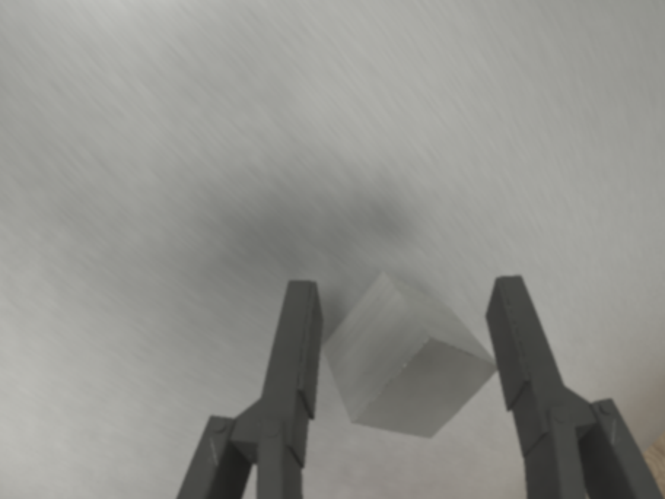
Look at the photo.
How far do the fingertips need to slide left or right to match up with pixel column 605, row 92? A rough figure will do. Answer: 111 millimetres right
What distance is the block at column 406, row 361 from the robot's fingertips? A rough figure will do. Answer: 22 millimetres
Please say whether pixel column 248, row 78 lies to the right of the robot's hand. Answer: No
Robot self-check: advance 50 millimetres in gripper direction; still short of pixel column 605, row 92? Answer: Yes
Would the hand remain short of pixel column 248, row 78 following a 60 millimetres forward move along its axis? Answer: No
